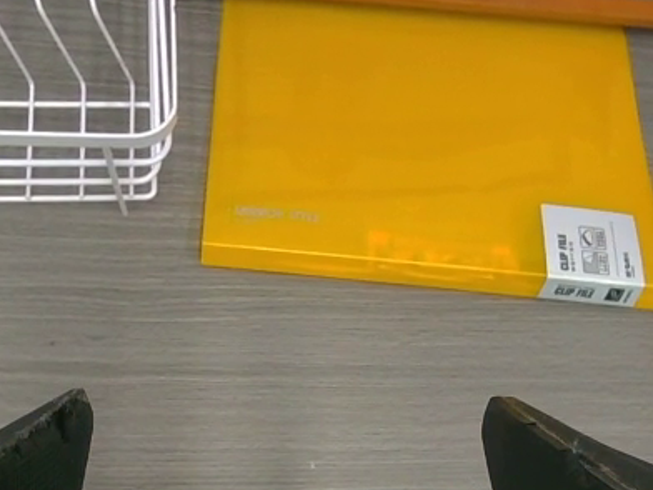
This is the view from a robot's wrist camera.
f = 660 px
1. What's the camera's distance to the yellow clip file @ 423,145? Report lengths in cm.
43.9 cm
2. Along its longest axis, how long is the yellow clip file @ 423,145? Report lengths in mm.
311 mm
